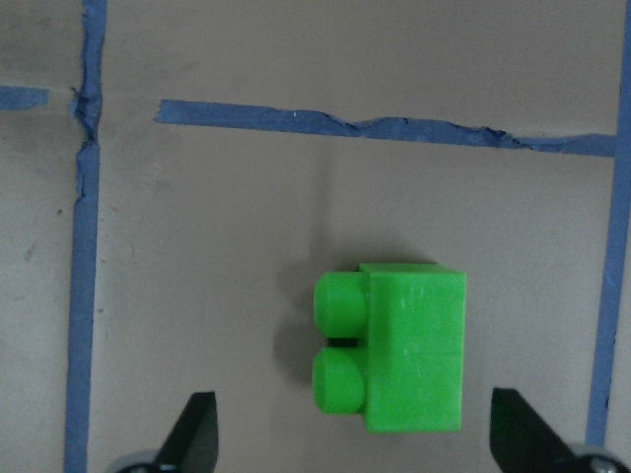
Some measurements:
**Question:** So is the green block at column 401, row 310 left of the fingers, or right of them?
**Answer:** Right.

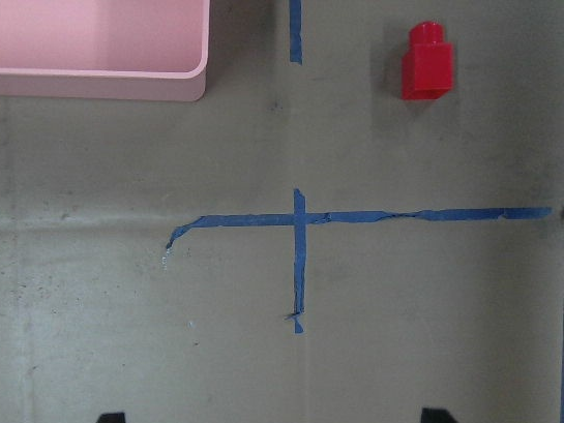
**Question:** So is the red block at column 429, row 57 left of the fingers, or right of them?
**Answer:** Right.

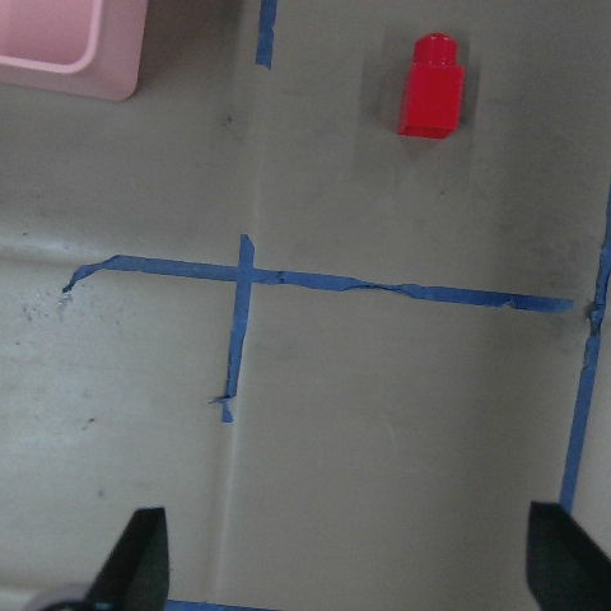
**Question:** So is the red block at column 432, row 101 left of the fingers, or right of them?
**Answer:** Right.

